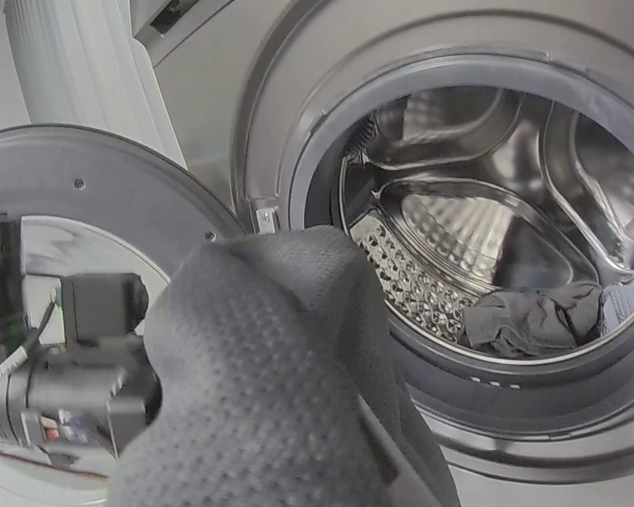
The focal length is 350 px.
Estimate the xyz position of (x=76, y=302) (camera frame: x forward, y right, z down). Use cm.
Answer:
(14.0, -10.9, 2.7)

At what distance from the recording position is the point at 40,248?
0.271m

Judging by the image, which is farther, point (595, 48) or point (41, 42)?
point (41, 42)

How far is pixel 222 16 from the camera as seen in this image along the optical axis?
0.749 feet

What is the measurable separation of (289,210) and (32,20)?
3090 mm

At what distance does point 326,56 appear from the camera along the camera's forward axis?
211mm

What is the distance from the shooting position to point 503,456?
30.4 cm

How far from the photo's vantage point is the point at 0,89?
90.80 inches

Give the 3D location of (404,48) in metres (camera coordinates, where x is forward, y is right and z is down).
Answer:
(0.178, 0.054, -0.118)

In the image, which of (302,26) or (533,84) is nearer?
(533,84)

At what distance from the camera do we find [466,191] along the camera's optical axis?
0.490m

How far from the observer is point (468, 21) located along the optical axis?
0.150 metres

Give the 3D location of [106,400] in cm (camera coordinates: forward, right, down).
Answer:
(13.3, -8.8, 6.8)

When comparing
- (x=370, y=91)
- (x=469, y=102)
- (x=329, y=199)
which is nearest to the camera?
(x=370, y=91)

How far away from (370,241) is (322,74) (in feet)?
1.263

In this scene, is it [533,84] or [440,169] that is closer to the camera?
[533,84]

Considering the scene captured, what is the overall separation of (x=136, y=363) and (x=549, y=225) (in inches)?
20.06

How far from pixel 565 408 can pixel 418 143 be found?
0.399 m

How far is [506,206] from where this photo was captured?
0.490 metres

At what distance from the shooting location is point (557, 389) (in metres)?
0.278

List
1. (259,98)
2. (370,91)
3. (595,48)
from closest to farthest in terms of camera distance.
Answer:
(595,48) → (370,91) → (259,98)

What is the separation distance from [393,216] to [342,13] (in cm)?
45.7

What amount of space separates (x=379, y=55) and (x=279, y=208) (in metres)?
0.173
